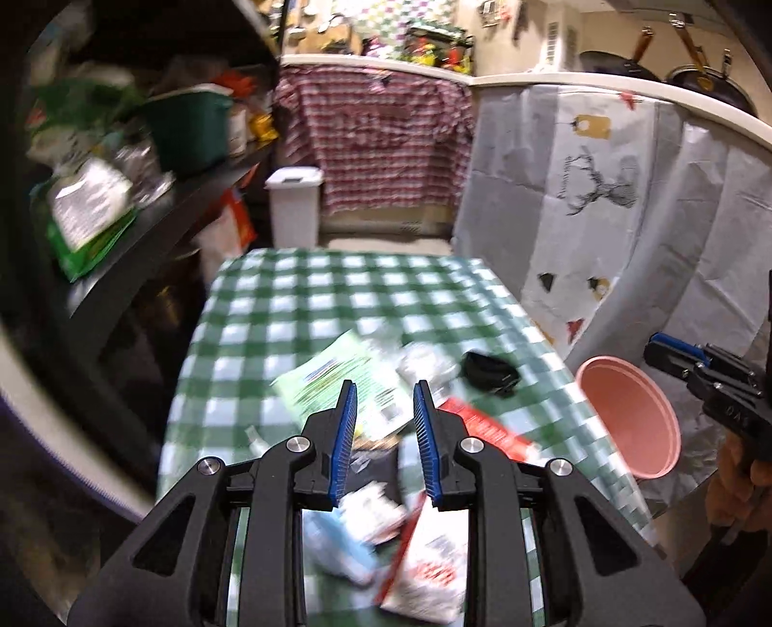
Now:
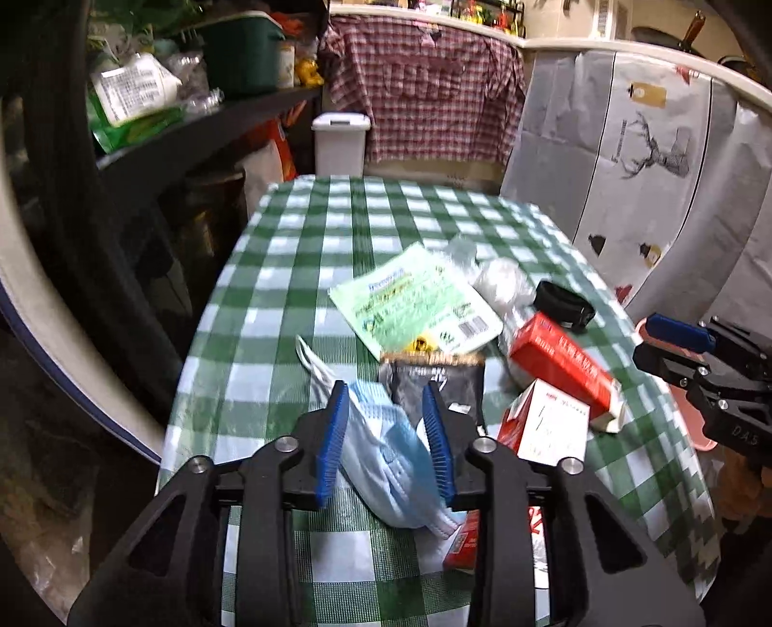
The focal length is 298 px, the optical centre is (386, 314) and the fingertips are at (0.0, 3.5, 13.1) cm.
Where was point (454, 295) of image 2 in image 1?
[377, 383]
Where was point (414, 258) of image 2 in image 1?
[345, 347]
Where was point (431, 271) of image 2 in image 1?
[359, 360]
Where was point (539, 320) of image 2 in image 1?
[452, 401]
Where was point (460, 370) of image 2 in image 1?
[380, 452]
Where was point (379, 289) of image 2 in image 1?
[314, 379]
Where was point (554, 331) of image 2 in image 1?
[466, 410]
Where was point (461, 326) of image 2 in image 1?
[381, 412]
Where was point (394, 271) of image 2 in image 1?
[328, 360]
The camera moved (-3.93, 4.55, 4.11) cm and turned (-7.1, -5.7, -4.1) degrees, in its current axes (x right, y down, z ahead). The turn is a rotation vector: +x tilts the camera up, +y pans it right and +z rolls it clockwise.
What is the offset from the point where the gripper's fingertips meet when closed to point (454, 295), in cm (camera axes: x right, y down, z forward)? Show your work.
Match in image 1: (377, 383)
Lens distortion: small
Corrected for the turn = (377, 383) rotated by (7.1, 5.7, 4.1) degrees = (403, 345)
Shift in x = 403 - 454 = -51 px
Pixels from centre = 403 - 386 = 17 px
Depth = (focal length × move right - pixels from centre × move ahead) / shift = (298 × (-3.93) - 17 × 4.11) / (-51) = (-1171.14 - 69.87) / (-51) = -1241.01 / (-51) = 24.3 cm
Right of the camera = (x - centre x) × depth / focal length = (454 - 386) × 24.3 / 298 = 5.5 cm
Down from the camera = (y - centre y) × depth / focal length = (295 - 314) × 24.3 / 298 = -1.5 cm
From the fingertips = (right, down, depth) - fingertips = (5.5, -1.5, 24.3) - (0.0, 3.5, 13.1) = (5.5, -5.0, 11.2) cm
Is that point where the fingertips would close? no
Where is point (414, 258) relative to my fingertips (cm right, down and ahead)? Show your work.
Match in image 1: (345, 347)
Lens distortion: small
Corrected for the turn = (345, 347) rotated by (7.1, 5.7, 4.1) degrees = (374, 308)
Shift in y = 308 - 258 = 50 px
Pixels from centre = 308 - 314 = -6 px
Depth = (focal length × move down - pixels from centre × move ahead) / shift = (298 × 4.55 - (-6) × 4.11) / 50 = (1355.9 - (-24.66)) / 50 = 1380.56 / 50 = 27.6 cm
Right of the camera = (x - centre x) × depth / focal length = (414 - 386) × 27.6 / 298 = 2.6 cm
Down from the camera = (y - centre y) × depth / focal length = (258 - 314) × 27.6 / 298 = -5.2 cm
From the fingertips = (right, down, depth) - fingertips = (2.6, -5.2, 27.6) - (0.0, 3.5, 13.1) = (2.6, -8.7, 14.5) cm
Is that point where the fingertips would close? no
